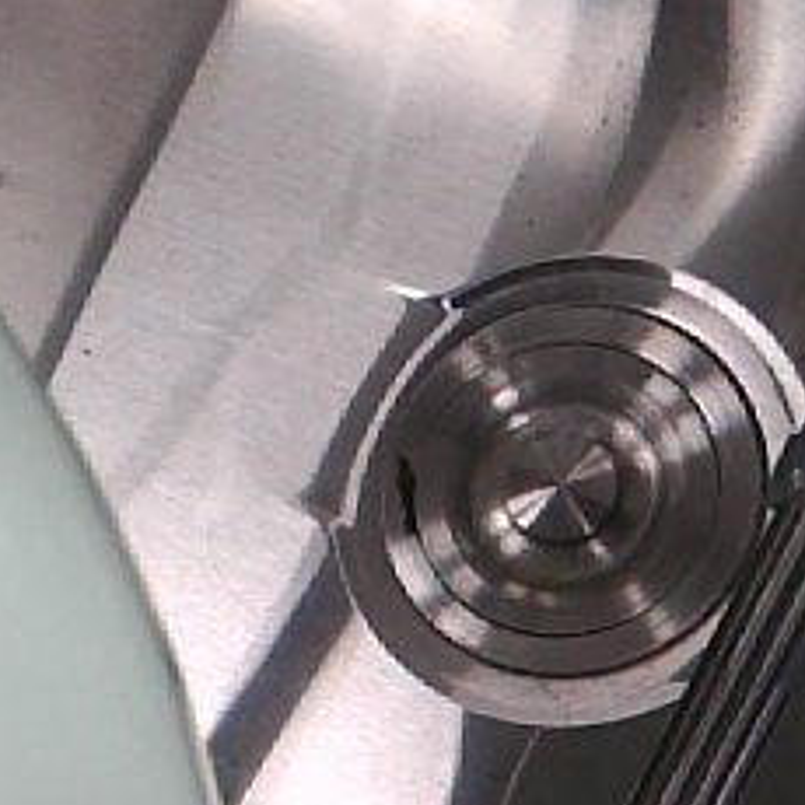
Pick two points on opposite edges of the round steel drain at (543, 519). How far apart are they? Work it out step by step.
Actual size ≈ 13.9 cm
Edge pixels: (461, 700), (659, 267)
Size in pixels = √((659 − 461)² + (700 − 267)²) = 476 px
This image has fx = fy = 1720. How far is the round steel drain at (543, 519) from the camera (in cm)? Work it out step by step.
Depth = focal length × actual size ÷ size in pixels = 1720 × 13.9 ÷ 476 = 50.2 cm
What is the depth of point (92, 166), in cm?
55.7
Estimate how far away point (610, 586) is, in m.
0.49
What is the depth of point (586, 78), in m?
0.52
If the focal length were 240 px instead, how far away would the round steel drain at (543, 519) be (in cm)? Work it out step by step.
Depth = focal length × actual size ÷ size in pixels = 240 × 13.9 ÷ 476 = 7.0 cm
